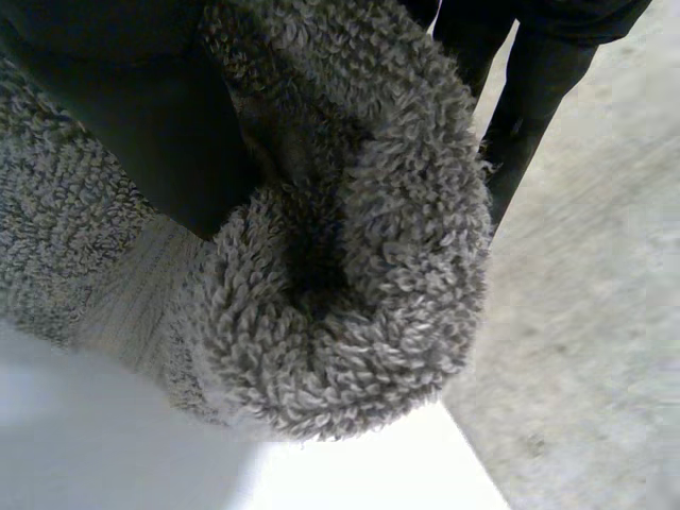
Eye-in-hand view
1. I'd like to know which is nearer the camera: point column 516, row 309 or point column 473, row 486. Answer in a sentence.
In the depth comparison of point column 516, row 309 and point column 473, row 486, the closer one is point column 473, row 486.
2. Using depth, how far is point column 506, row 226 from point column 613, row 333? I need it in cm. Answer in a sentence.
The distance of point column 506, row 226 from point column 613, row 333 is about 18.6 centimeters.
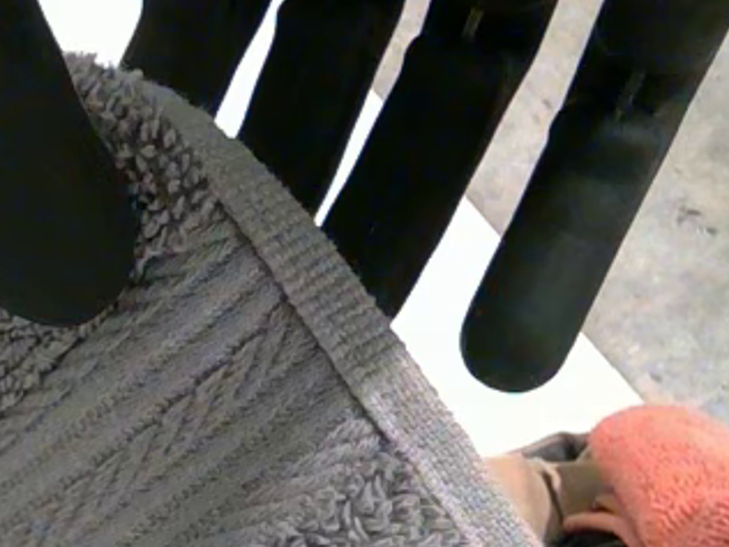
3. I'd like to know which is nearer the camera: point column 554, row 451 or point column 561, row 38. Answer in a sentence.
In the depth comparison of point column 554, row 451 and point column 561, row 38, the closer one is point column 554, row 451.
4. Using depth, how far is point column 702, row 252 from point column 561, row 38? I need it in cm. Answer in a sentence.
The distance of point column 702, row 252 from point column 561, row 38 is about 17.3 centimeters.
